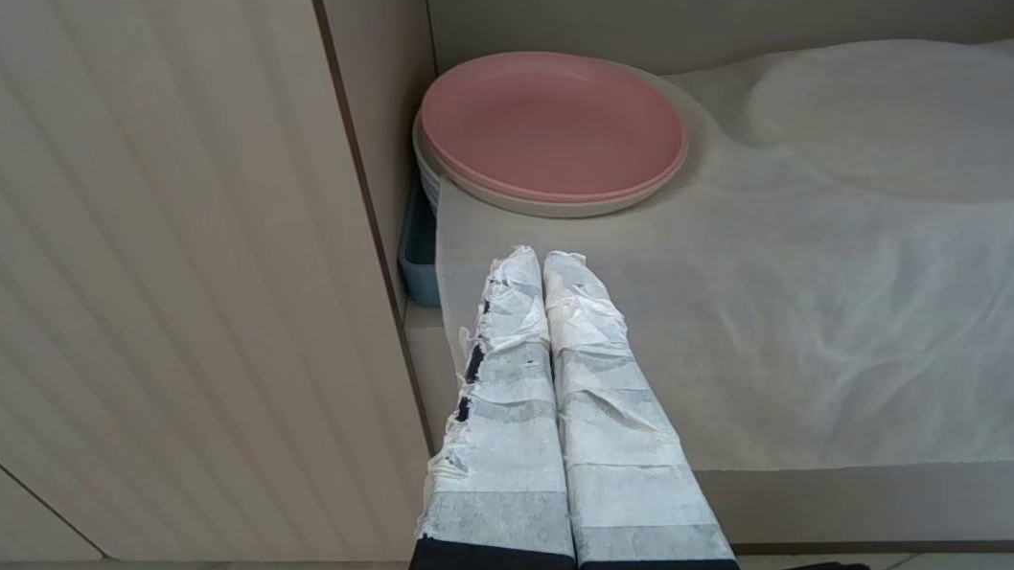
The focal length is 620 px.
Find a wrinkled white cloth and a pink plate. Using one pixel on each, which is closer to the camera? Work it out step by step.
Wrinkled white cloth: pixel (864, 323), depth ≈ 41.8 cm
Pink plate: pixel (553, 128), depth ≈ 47.7 cm
Compare the depths: 41.8 < 47.7
Closer to the camera: wrinkled white cloth
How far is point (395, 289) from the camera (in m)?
0.411
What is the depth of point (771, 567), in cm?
69.6
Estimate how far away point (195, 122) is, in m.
0.307
